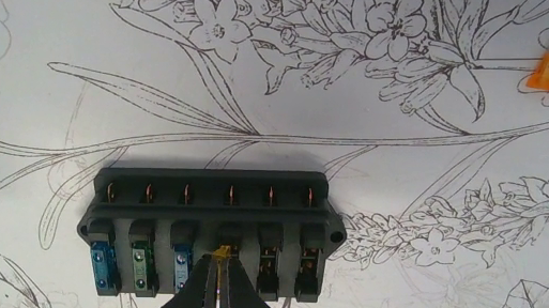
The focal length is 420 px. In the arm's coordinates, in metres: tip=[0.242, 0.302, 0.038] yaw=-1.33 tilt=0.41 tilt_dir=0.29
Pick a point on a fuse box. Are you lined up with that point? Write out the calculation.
Fuse box: at (211, 216)
Going straight down, the gripper lands at: (208, 250)
Gap right in the picture ≈ 0.001 m
Gap up in the picture ≈ 0.013 m
Picture right, in the arm's axes = (cos(yaw), sin(yaw)) = (cos(-1.33), sin(-1.33)) = (0.238, -0.971)
Picture up, in the arm's axes = (-sin(yaw), cos(yaw)) = (0.971, 0.238)
Move = gap right × picture right + gap up × picture up = 0.001 × (0.238, -0.971) + 0.013 × (0.971, 0.238) = (0.013, 0.002) m
New position = tip + move = (0.242, 0.302) + (0.013, 0.002) = (0.255, 0.304) m
Length of the move = √(0.013² + 0.002²) = 0.013 m
Lined up (within 0.02 m)? 0.013 < 0.02, so yes
